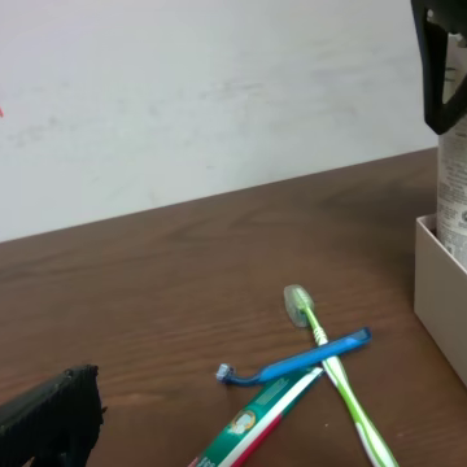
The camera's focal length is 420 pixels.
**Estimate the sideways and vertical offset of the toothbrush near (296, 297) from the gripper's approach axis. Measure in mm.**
right by 3 / down by 139

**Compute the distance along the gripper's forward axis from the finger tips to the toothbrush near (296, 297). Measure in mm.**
236

